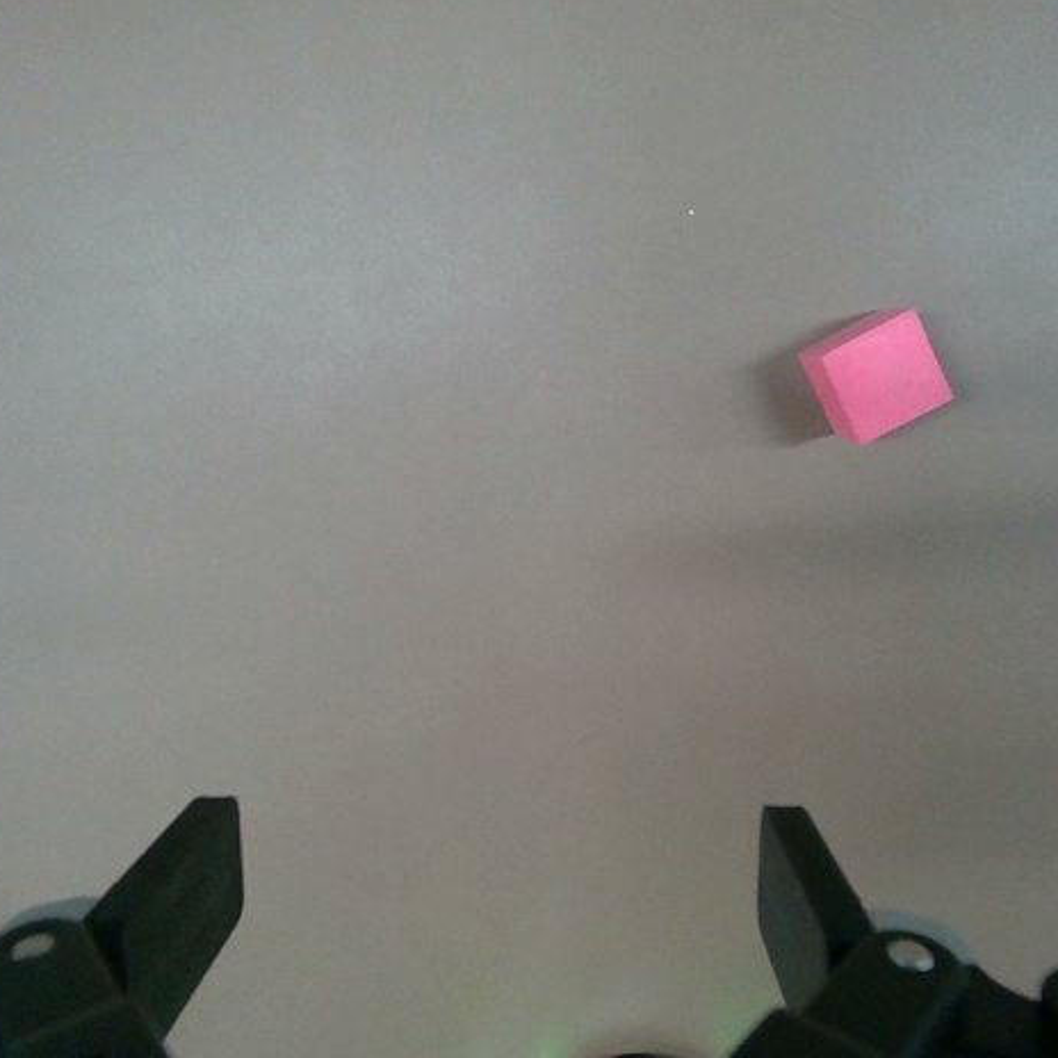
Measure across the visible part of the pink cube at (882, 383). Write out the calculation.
Real span: about 6.6 cm
Endpoints: (853, 325), (903, 425)
Apparent span = sqrt((903 - 853)^2 + (425 - 325)^2) = 112 px
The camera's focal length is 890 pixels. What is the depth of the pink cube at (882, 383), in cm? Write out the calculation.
Distance from the camera = focal length * real span / apparent span = 890 * 6.6 / 112 = 52.4 cm
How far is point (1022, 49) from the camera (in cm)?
52.5
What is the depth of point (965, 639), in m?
0.607
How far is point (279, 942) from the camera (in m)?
0.689
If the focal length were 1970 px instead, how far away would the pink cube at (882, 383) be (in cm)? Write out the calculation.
Distance from the camera = focal length * real span / apparent span = 1970 * 6.6 / 112 = 116.1 cm
